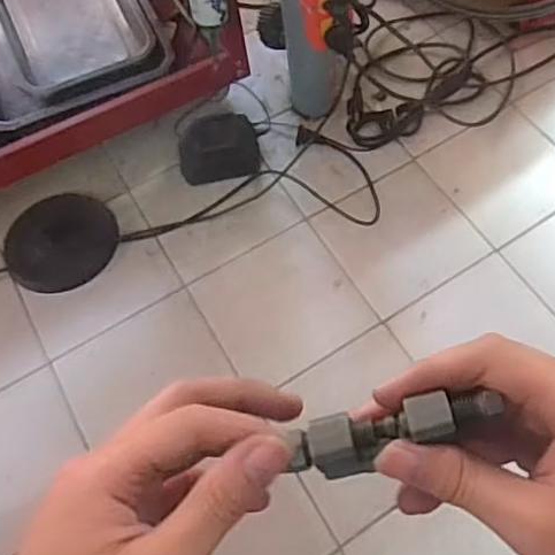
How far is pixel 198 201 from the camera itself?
1.01 metres

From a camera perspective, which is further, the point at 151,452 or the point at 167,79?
the point at 167,79

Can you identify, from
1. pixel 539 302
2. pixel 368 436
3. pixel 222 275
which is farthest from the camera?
pixel 222 275

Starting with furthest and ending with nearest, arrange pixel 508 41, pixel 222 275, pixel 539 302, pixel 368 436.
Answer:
pixel 508 41, pixel 222 275, pixel 539 302, pixel 368 436

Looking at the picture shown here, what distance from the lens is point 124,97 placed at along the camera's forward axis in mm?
1044

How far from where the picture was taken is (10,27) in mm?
1039

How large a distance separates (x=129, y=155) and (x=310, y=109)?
289 mm

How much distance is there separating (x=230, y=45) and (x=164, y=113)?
0.531 ft

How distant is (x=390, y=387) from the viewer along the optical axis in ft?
0.83

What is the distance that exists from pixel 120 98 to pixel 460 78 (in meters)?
0.54

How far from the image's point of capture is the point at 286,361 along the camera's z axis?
89.3 centimetres

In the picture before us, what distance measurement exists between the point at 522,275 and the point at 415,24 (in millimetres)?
513

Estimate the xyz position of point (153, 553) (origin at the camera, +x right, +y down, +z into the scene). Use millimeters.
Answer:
(-41, 93, 242)

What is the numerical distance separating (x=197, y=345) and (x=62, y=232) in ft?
0.88

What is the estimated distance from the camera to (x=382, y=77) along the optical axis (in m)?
1.08

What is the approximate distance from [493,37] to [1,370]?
2.982 feet

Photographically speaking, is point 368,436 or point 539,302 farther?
point 539,302

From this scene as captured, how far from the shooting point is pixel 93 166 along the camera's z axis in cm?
104.6

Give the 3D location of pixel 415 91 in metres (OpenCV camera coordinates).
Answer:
(0.228, -0.309, 1.073)

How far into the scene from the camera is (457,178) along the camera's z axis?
98.0 cm

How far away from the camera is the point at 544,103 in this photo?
1.02 meters

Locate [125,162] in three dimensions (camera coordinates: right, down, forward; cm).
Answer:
(-23.0, -17.8, 104.6)
